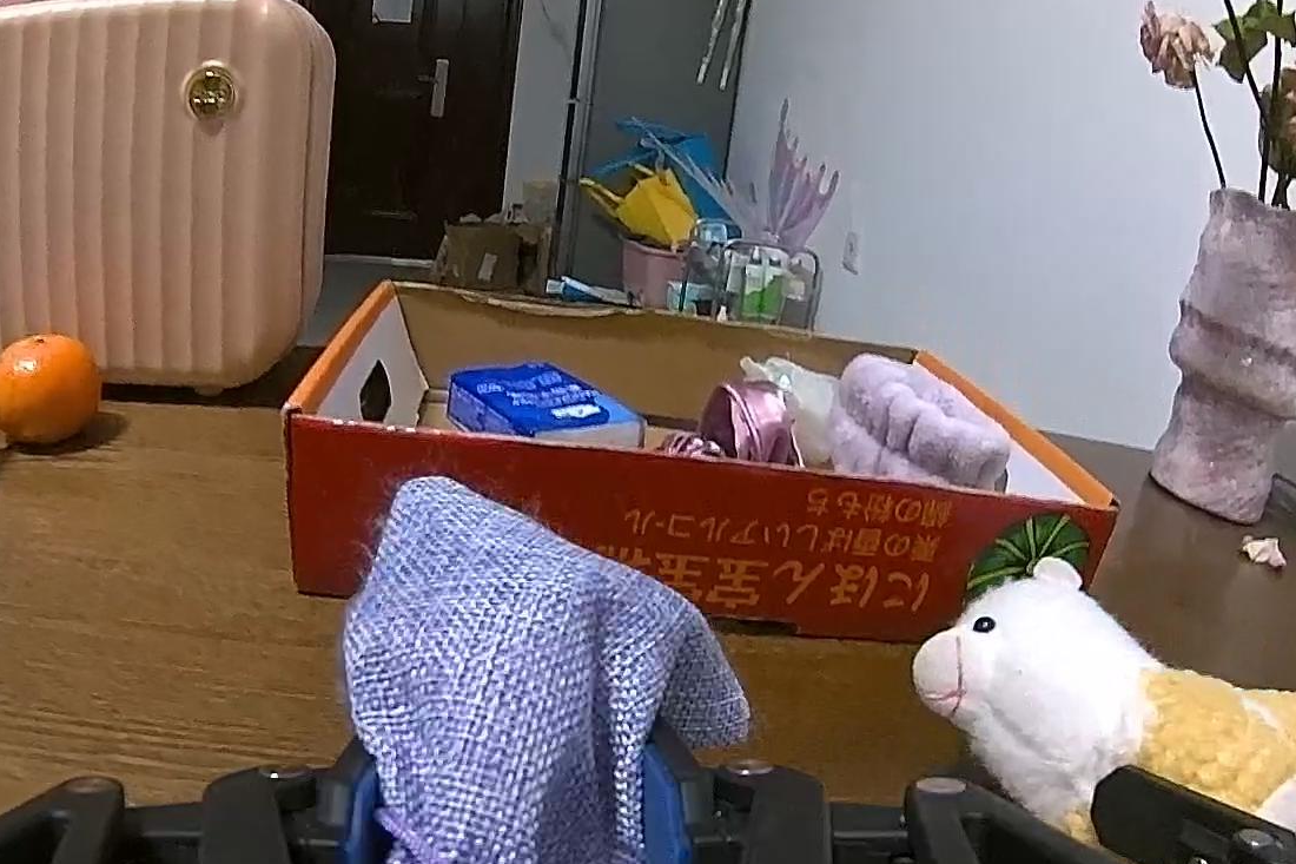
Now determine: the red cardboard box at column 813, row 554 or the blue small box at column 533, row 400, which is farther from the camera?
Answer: the blue small box
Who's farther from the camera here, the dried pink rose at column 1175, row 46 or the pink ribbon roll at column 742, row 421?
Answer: the dried pink rose
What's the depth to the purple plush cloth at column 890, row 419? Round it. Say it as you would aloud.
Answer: thirty-five centimetres
